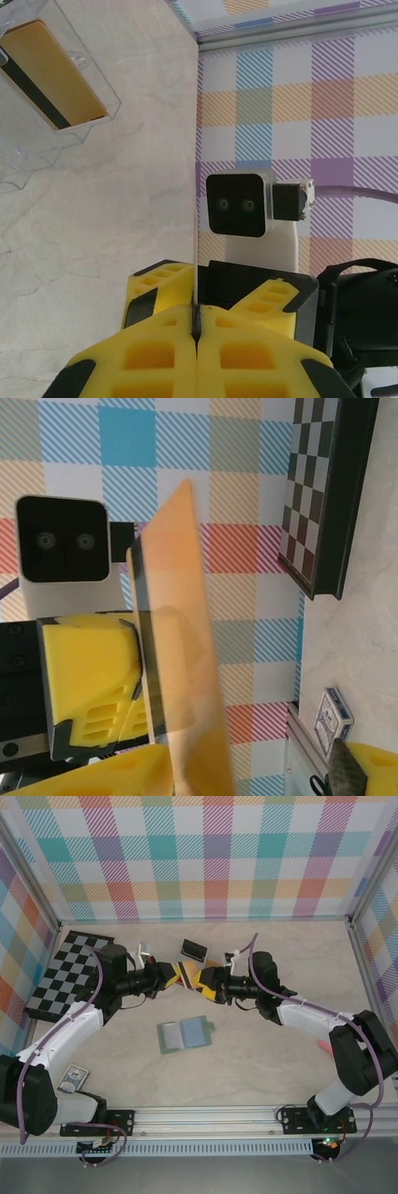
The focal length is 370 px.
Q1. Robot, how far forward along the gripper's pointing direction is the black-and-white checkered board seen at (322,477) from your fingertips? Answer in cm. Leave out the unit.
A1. 42.4

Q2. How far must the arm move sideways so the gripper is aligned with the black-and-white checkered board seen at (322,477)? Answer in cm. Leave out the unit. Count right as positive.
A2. 9.0

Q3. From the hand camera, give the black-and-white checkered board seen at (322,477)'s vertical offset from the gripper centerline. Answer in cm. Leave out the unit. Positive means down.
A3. -3.4

